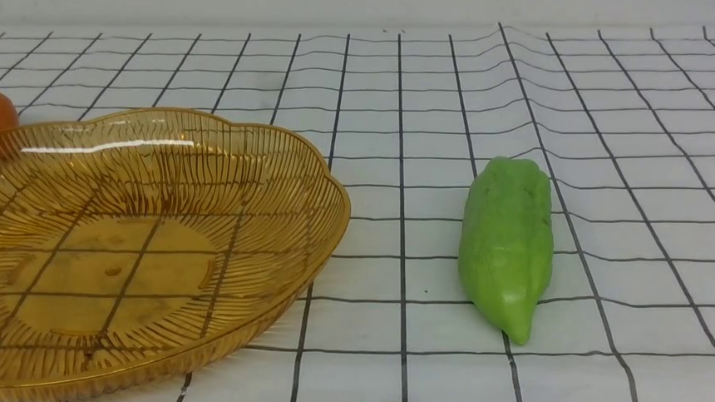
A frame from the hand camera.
The camera sees the cucumber at a depth of 35.5 cm.
The amber plate at pixel (60,268) is at a depth of 40.4 cm.
From the image, the width of the cucumber is estimated at 4.4 cm.
